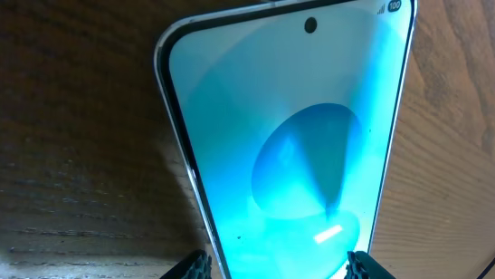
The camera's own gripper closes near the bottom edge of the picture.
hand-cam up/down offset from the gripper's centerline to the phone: up 6 cm
